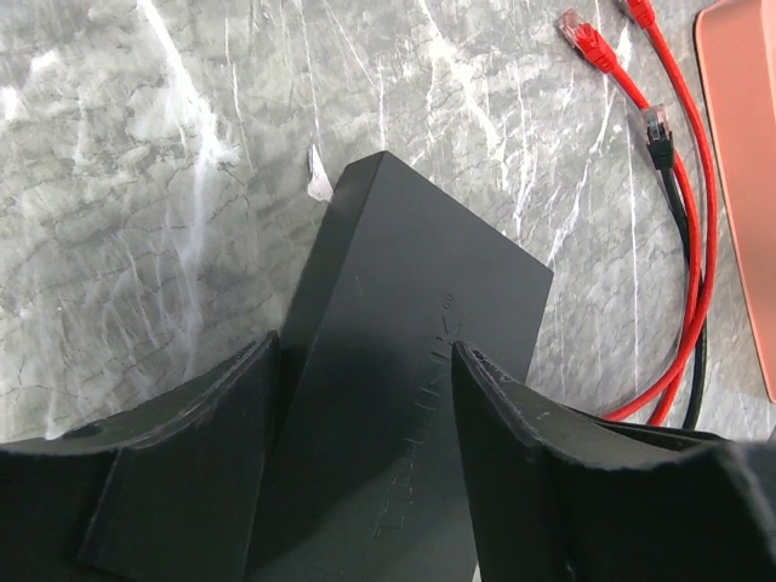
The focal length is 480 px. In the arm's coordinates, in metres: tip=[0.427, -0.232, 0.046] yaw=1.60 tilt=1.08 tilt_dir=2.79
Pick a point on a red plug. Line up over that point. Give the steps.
Red plug: pixel (580, 33)
Going straight down, the gripper lands at: (367, 350)
Gap right in the image ≈ 0.137 m
Gap up in the image ≈ 0.163 m
Image right, in the arm's axes = (cos(yaw), sin(yaw)) = (cos(1.60), sin(1.60)) = (-0.029, 1.000)
Image up, in the arm's axes = (-sin(yaw), cos(yaw)) = (-1.000, -0.029)
Move = gap right × image right + gap up × image up = 0.137 × (-0.029, 1.000) + 0.163 × (-1.000, -0.029) = (-0.167, 0.132) m
Target = tip + move = (0.427, -0.232) + (-0.167, 0.132) = (0.260, -0.100) m
Distance to move = √((-0.167)² + 0.132²) = 0.213 m
Lined up to begin with (within 0.02 m)? 0.213 ≥ 0.02, so no
